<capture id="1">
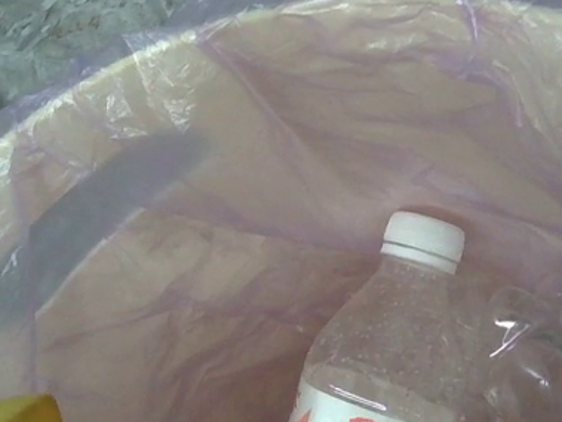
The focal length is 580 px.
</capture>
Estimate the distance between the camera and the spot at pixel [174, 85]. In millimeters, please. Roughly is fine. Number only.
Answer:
150
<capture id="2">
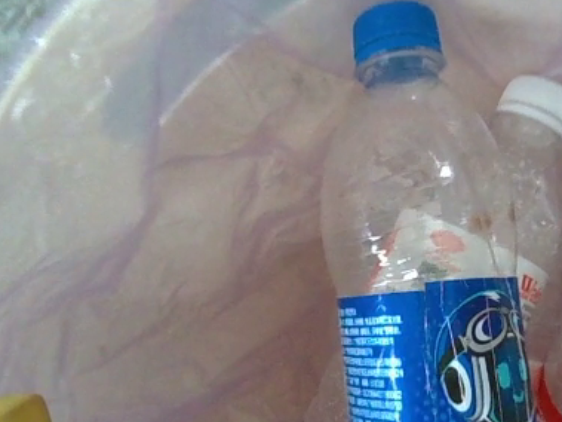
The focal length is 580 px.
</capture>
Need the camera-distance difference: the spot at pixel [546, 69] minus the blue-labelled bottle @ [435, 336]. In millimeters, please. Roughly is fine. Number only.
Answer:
60
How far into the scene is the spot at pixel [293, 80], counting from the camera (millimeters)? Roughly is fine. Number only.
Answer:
221
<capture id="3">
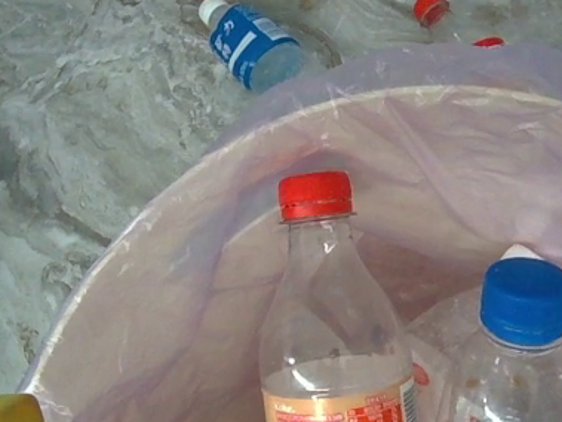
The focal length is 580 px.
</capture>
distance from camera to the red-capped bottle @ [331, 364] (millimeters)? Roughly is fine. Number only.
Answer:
215
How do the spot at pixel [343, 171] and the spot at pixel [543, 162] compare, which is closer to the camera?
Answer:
spot at pixel [543, 162]
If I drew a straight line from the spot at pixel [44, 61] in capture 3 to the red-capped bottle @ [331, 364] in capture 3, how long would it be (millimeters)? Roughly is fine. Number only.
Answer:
612
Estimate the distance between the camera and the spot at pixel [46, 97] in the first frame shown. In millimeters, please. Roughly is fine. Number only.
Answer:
151
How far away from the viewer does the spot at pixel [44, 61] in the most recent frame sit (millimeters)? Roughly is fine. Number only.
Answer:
698
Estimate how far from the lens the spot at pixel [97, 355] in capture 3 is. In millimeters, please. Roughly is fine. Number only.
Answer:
223
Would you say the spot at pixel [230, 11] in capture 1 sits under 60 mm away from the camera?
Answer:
No.
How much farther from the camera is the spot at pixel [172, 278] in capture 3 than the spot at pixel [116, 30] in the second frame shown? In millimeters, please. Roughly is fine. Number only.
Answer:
70
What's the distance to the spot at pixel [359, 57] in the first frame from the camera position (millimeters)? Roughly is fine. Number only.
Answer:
136
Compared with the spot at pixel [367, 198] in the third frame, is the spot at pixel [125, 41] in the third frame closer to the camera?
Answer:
No.
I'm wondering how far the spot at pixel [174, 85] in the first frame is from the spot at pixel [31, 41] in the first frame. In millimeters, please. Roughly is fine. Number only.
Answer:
537
